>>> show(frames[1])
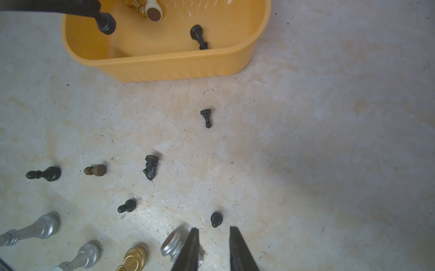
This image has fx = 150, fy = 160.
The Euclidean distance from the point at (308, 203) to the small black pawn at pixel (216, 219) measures 12 cm.
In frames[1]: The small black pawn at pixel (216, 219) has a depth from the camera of 19 cm.
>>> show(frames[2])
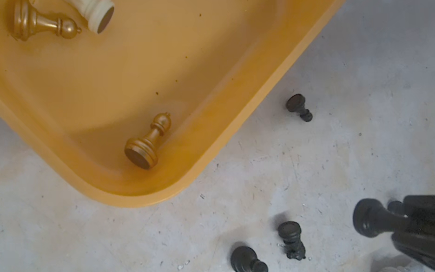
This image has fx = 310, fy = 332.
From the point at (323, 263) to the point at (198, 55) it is 19 cm.
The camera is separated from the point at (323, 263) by 28 cm.
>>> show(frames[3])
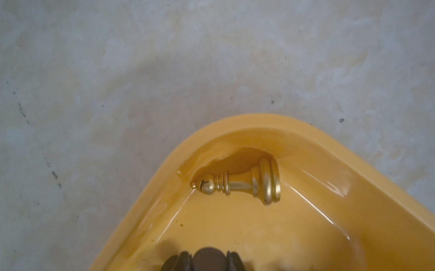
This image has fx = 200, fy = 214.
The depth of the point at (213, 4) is 15 cm.
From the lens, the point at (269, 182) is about 12 cm away.
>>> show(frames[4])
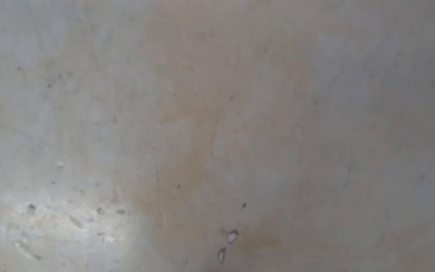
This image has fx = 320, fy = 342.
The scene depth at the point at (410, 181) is 10 cm.
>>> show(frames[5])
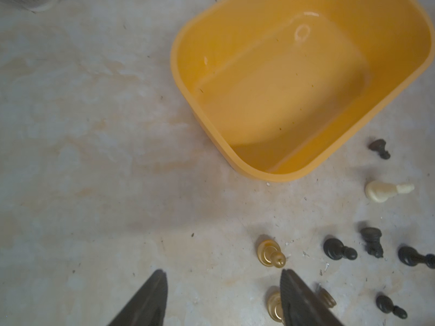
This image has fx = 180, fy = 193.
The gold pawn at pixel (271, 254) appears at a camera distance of 17 cm.
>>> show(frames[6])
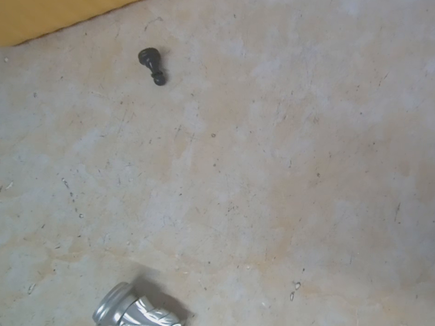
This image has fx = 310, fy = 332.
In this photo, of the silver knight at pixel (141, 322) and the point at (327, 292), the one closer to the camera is the point at (327, 292).
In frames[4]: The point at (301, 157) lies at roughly 9 cm from the camera.
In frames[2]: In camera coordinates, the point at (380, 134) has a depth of 32 cm.
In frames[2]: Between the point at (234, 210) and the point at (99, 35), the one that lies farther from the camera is the point at (234, 210).
